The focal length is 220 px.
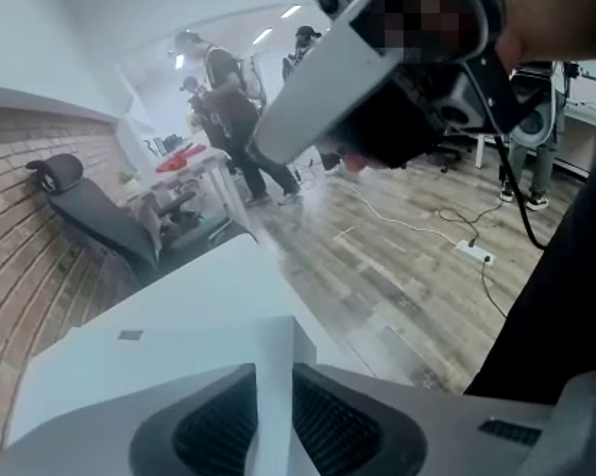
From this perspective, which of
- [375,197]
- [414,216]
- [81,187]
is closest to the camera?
[81,187]

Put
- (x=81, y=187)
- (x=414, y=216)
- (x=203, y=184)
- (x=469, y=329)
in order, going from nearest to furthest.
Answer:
(x=81, y=187)
(x=469, y=329)
(x=414, y=216)
(x=203, y=184)

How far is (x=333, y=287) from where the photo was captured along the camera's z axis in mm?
1252

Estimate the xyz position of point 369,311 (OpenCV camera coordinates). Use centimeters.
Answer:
(37.4, 37.5, 106.7)

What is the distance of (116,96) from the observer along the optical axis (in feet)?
5.401

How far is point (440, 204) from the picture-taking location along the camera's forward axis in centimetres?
160.8

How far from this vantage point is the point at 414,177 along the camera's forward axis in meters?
2.029

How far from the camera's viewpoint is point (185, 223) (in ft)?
3.061

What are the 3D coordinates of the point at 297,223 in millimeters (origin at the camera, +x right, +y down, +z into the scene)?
(-6, -126, 1886)

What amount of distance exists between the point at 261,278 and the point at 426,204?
5.826 feet

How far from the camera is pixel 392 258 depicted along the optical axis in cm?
131.3

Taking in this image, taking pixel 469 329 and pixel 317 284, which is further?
pixel 317 284

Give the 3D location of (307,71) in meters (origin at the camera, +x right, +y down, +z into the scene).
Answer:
(0.005, -0.067, 0.077)

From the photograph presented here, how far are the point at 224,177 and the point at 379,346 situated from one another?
130.9cm

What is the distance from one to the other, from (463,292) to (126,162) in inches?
115.57

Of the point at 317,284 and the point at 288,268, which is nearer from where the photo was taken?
the point at 317,284

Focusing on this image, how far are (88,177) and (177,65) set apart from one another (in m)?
3.403

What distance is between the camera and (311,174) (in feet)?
8.762

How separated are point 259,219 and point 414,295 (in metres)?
1.535

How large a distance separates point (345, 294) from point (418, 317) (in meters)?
0.406

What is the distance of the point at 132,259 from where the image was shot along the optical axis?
2.247 ft

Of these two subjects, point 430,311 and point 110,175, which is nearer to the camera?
point 430,311

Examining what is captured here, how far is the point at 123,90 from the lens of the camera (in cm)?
171.7
